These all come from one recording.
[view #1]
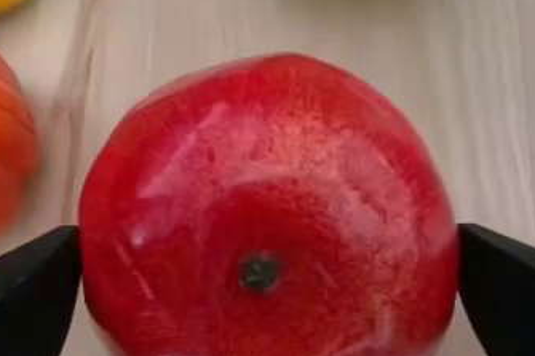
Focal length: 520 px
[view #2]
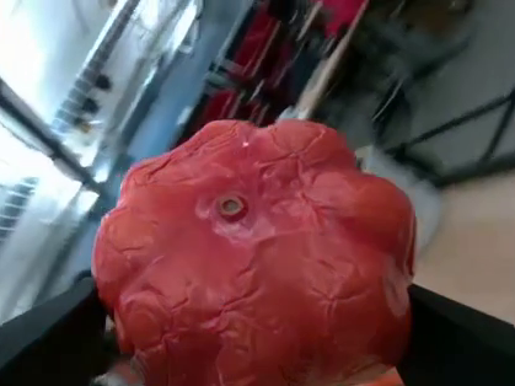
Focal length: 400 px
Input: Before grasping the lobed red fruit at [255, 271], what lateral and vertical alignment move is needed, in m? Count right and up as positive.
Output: [0.000, 0.019]
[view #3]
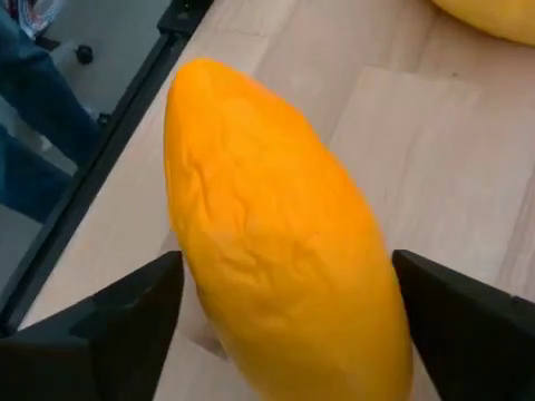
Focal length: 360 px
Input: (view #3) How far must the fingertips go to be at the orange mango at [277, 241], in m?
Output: 0.034
